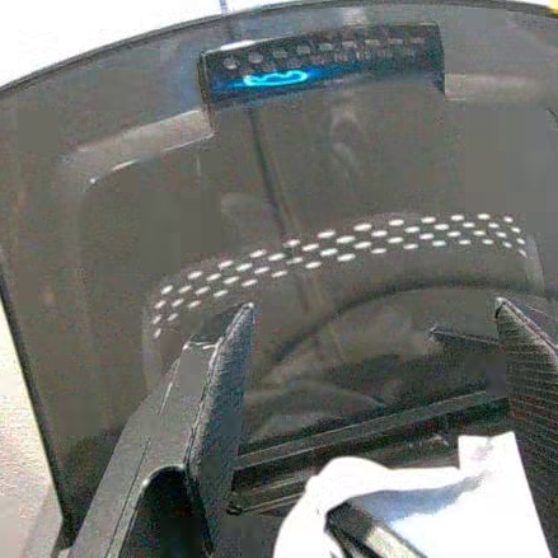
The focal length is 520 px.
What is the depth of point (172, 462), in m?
0.068
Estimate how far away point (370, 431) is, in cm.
38.1
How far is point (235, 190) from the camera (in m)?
0.327
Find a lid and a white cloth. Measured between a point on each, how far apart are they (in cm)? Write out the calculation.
Lid: pixel (366, 167), depth ~ 33.9 cm
White cloth: pixel (434, 516), depth ~ 31.0 cm
Difference in the image plane ~ 21.8 cm
Depth difference = 33.9 - 31.0 = 2.9 cm
Distance = sqrt(difference in the image plane**2 + depth difference**2) = sqrt(21.8**2 + 2.9**2) = 22.0 cm
